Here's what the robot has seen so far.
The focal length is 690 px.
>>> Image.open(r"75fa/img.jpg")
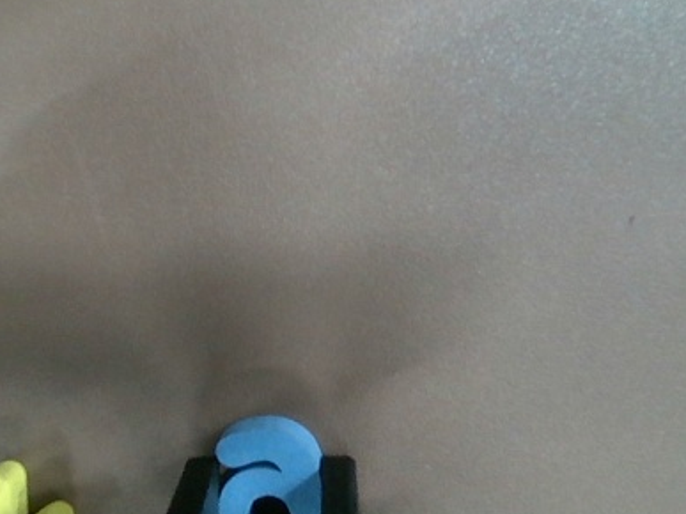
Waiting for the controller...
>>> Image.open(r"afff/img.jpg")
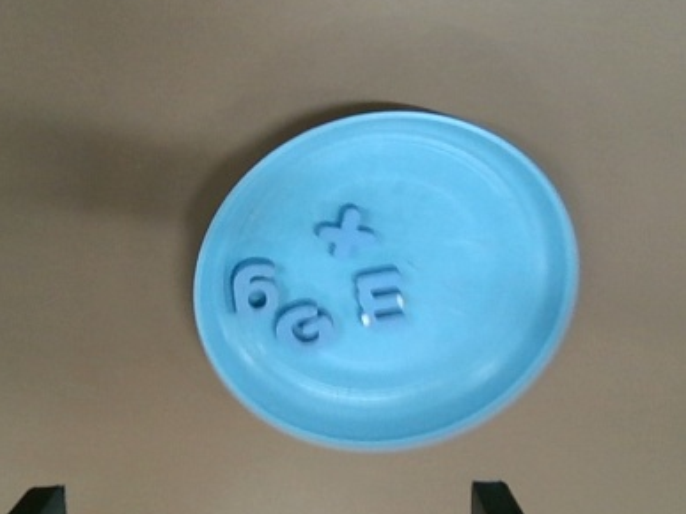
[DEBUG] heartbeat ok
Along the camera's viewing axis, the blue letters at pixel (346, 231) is 349 millimetres out.
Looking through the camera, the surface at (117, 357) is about 384 millimetres away.
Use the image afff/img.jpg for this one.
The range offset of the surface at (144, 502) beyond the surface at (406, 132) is 105 millimetres.
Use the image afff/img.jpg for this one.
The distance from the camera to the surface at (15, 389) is 386 millimetres.
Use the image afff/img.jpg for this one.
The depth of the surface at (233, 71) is 320 millimetres.
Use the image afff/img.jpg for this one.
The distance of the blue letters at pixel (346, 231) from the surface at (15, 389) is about 213 millimetres.
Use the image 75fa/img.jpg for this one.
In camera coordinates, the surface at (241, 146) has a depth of 148 millimetres.
